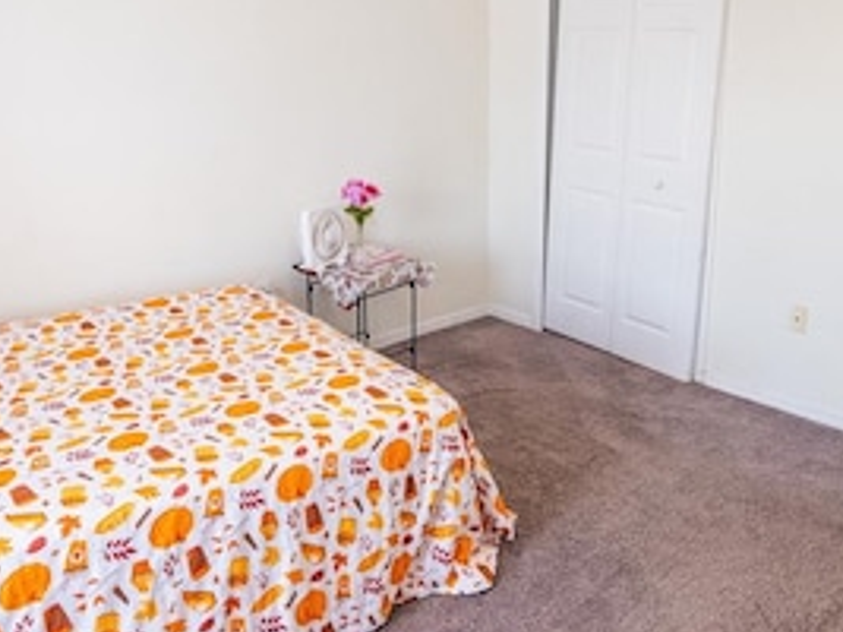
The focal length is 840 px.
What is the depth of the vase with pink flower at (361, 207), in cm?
362.7
